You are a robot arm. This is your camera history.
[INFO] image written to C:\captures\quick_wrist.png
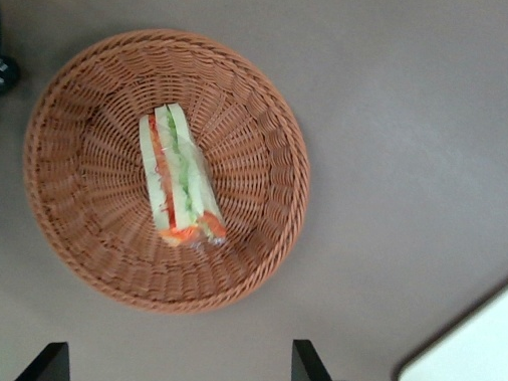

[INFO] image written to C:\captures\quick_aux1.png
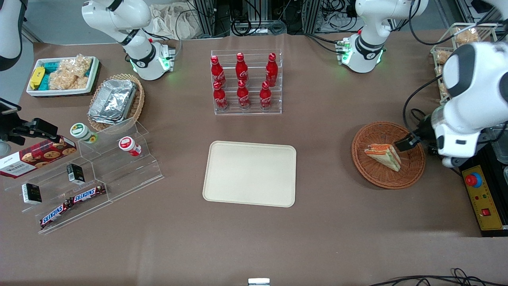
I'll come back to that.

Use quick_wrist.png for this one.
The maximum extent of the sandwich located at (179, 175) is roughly 14.3 centimeters.
